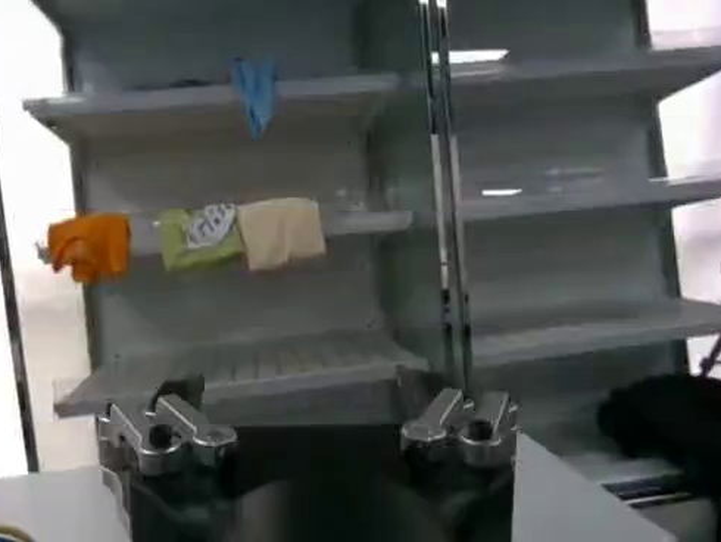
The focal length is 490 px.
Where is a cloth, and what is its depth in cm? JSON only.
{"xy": [281, 226], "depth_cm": 115.9}
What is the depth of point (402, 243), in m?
1.34
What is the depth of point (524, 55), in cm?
161.9
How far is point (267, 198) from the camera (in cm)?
155.7
